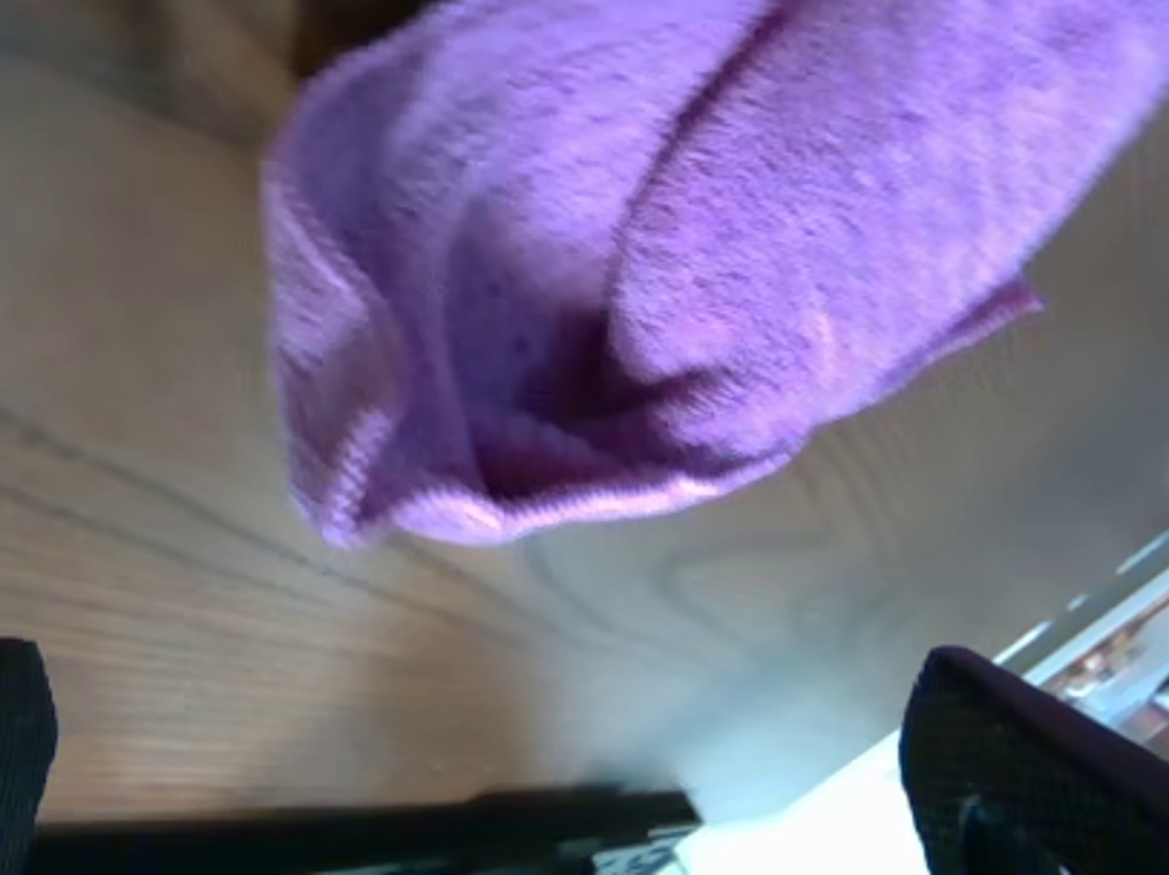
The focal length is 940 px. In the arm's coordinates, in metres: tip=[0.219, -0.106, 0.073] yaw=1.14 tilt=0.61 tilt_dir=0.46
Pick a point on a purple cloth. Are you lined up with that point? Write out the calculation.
Purple cloth: pixel (680, 185)
Going straight down, the gripper lands at: (197, 211)
Gap right in the picture ≈ 0.082 m
Gap up in the picture ≈ -0.011 m, after correcting for the viewing angle (in raw pixels, the point is above the landing spot)
Picture right, in the arm's axes = (cos(yaw), sin(yaw)) = (cos(1.14), sin(1.14)) = (0.418, 0.909)
Picture up, in the arm's axes = (-sin(yaw), cos(yaw)) = (-0.909, 0.418)
Move = gap right * picture right + gap up * picture up = 0.082 * (0.418, 0.909) + (-0.011) * (-0.909, 0.418) = (0.044, 0.070) m
Target = tip + move = (0.219, -0.106) + (0.044, 0.070) = (0.263, -0.036) m
Distance to move = sqrt(0.044^2 + 0.070^2) = 0.083 m
Lined up (within 0.02 m)? 0.083 >= 0.02, so no
